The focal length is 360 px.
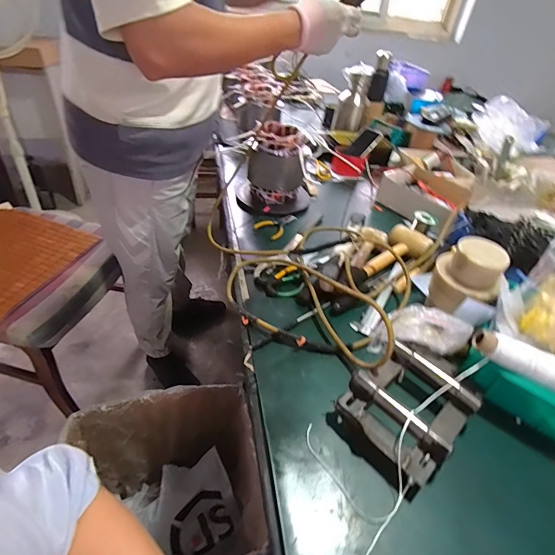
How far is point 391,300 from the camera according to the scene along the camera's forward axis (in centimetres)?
69.9

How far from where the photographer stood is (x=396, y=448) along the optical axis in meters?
0.432

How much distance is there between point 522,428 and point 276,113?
112.5 centimetres

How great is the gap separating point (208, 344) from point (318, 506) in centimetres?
120.8

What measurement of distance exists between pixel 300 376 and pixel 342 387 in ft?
0.207

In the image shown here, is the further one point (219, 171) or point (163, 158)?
point (219, 171)

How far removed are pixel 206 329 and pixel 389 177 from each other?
40.16 inches

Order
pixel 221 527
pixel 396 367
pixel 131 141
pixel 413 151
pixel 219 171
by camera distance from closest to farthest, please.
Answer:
pixel 396 367
pixel 131 141
pixel 221 527
pixel 219 171
pixel 413 151

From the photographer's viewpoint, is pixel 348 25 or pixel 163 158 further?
pixel 163 158

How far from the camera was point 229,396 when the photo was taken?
87.0cm

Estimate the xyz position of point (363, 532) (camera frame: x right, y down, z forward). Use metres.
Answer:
(0.094, 0.279, 0.393)

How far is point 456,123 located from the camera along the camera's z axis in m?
1.483

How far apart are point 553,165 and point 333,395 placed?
5.636 ft

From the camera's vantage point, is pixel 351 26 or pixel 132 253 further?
pixel 132 253

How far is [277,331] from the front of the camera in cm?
57.9

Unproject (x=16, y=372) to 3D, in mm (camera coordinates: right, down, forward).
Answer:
(-759, 276, 1046)

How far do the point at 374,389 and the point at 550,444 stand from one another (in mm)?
272

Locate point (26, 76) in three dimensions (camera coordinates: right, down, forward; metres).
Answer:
(-1.244, -0.997, 1.787)

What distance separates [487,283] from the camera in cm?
58.1

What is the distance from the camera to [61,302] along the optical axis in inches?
34.26

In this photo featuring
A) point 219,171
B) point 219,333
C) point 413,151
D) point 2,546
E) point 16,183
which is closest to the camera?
point 2,546

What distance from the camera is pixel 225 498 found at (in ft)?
2.883

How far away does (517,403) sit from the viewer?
522 millimetres
